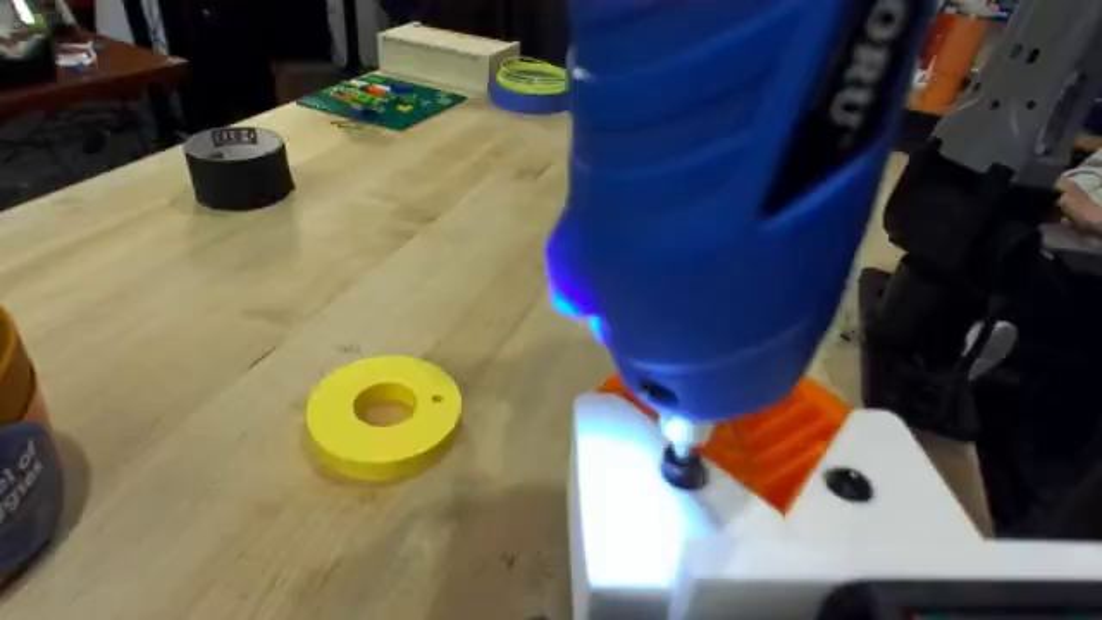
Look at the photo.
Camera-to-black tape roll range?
Somewhere near 55 cm.
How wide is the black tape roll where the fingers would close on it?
It measures about 8 cm.
